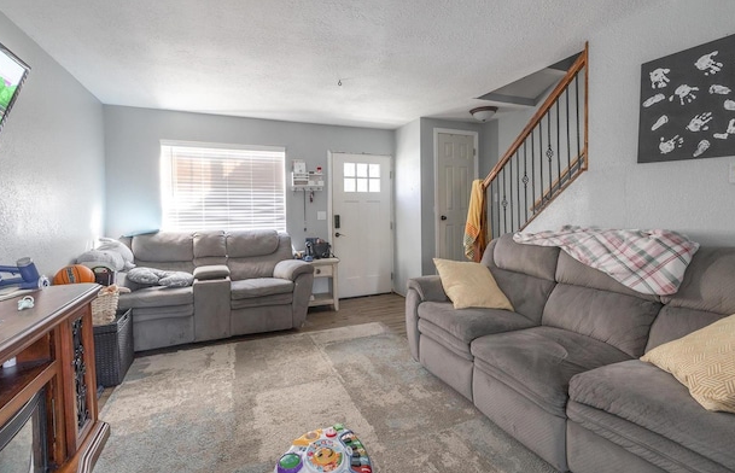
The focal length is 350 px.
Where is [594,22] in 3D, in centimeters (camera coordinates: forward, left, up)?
(233, -150, 142)

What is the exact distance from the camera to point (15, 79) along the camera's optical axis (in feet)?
5.93

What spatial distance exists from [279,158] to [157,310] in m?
2.35

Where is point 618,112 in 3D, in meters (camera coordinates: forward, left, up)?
(2.41, -1.72, 0.85)

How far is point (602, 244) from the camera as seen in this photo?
7.18 feet

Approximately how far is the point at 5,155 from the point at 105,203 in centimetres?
185

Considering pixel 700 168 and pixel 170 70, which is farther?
pixel 170 70

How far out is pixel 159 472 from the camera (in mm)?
1658

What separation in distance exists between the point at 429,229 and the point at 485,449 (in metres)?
3.07

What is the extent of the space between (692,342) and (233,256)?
3.88 metres

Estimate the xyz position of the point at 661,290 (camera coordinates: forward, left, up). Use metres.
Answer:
(1.82, -1.53, -0.28)

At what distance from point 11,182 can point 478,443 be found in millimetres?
3081

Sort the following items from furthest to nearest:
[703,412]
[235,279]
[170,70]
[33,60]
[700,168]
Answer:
[235,279] → [170,70] → [33,60] → [700,168] → [703,412]

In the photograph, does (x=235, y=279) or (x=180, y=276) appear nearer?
(x=180, y=276)

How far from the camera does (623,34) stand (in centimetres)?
234

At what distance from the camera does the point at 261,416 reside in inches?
82.4

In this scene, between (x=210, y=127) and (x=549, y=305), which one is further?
(x=210, y=127)

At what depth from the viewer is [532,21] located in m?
2.27

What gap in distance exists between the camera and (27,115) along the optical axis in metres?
2.32

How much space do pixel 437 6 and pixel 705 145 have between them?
171cm

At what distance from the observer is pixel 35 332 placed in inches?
45.4

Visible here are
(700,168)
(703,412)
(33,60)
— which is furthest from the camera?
(33,60)

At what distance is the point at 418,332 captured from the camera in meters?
2.72
